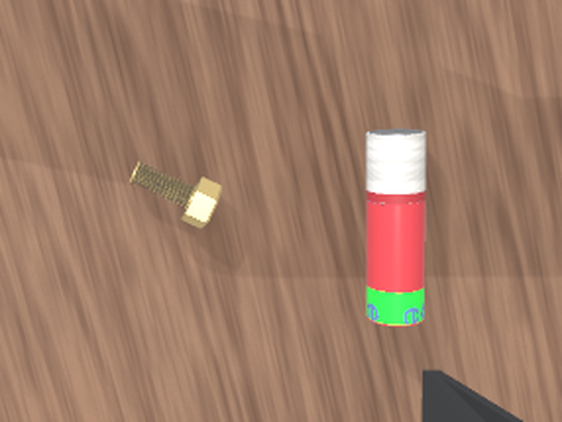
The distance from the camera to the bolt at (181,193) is 29 cm.
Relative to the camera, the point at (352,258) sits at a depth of 31 cm.
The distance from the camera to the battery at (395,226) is 29 cm.
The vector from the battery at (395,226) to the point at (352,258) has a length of 3 cm.
